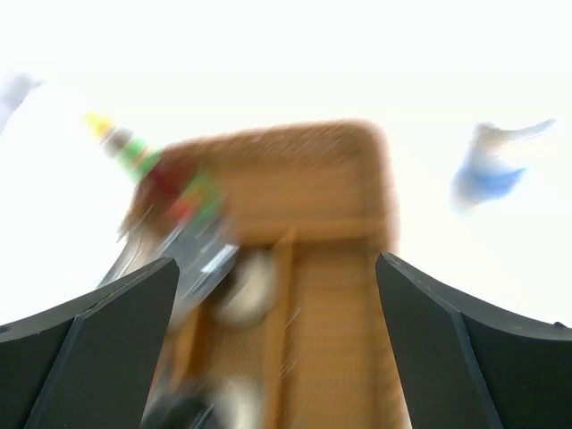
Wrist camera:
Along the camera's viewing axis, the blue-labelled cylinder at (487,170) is 28 cm out.
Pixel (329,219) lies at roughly 38 cm from the camera.
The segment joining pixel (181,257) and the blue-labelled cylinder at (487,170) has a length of 25 cm.
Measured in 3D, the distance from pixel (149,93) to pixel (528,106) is 53 cm.
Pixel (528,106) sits 38 cm from the camera.
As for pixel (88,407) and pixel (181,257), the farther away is pixel (181,257).
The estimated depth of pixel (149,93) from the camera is 57 cm.
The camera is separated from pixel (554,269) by 31 cm.
